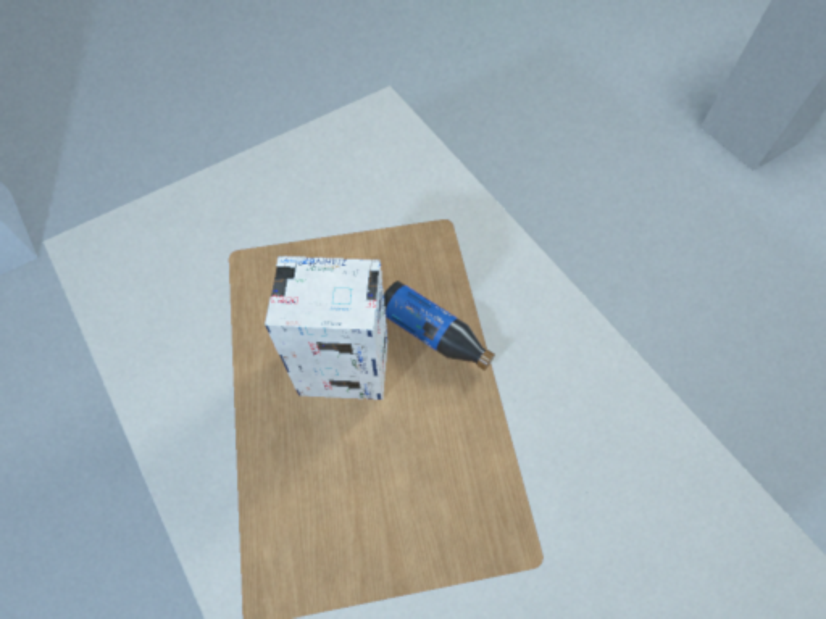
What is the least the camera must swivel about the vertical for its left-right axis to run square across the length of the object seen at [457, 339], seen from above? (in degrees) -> 53°
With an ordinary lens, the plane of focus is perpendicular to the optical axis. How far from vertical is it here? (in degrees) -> 61°
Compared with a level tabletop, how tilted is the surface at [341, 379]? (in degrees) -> 90°
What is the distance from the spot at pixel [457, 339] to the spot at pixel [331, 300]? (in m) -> 0.237 metres
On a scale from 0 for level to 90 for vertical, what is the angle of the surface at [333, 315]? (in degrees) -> 0°
